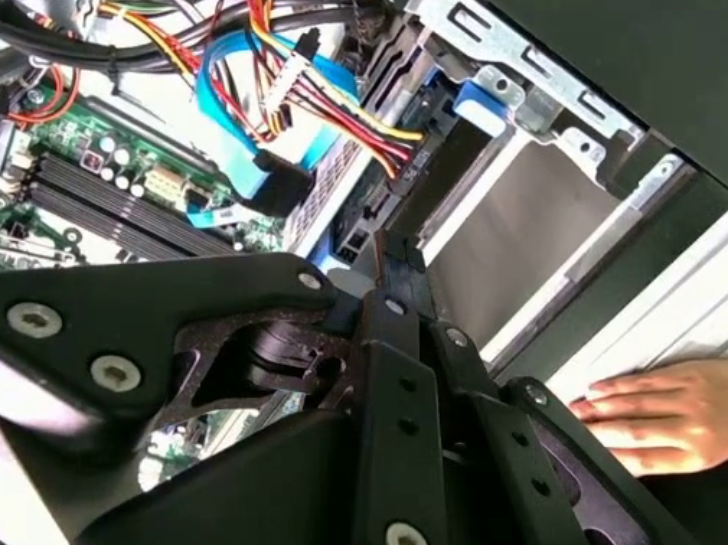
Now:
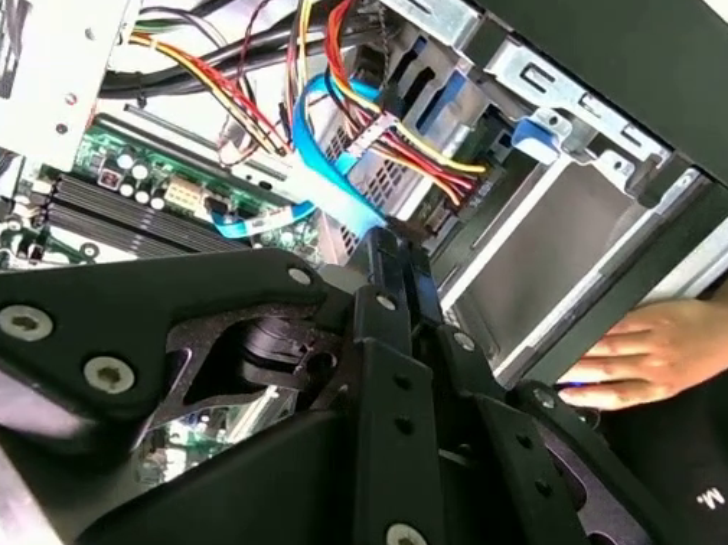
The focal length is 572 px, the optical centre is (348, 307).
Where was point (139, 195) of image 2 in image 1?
[119, 180]
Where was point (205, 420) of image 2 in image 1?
[182, 432]
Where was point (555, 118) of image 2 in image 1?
[503, 82]
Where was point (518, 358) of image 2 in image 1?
hidden
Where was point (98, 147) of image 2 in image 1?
[84, 129]
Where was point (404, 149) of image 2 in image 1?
[328, 106]
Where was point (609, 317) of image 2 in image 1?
[578, 332]
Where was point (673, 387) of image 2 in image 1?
[704, 456]
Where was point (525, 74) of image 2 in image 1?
[454, 16]
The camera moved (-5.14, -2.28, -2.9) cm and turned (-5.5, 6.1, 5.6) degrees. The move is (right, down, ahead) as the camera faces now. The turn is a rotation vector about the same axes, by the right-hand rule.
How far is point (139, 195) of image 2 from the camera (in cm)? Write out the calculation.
Match in image 1: (119, 180)
Lens distortion: small
Without the rotation = (119, 180) rotated by (5.5, -6.1, -5.6) degrees = (23, 141)
Parallax in x = 23 - 139 = -116 px
Pixels from centre = 23 - 348 = -325 px
Depth = (focal length * move right - pixels from centre * move ahead) / parallax = (572 * (-5.14) - (-325) * (-2.9)) / (-116) = (-2940.08 - 942.5) / (-116) = -3882.58 / (-116) = 33.5 cm
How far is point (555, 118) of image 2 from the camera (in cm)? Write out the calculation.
Match in image 1: (503, 82)
Lens distortion: small
Without the rotation = (503, 82) rotated by (5.5, -6.1, -5.6) degrees = (419, 10)
Parallax in x = 419 - 555 = -136 px
Pixels from centre = 419 - 348 = 71 px
Depth = (focal length * move right - pixels from centre * move ahead) / parallax = (572 * (-5.14) - 71 * (-2.9)) / (-136) = (-2940.08 - (-205.9)) / (-136) = -2734.18 / (-136) = 20.1 cm
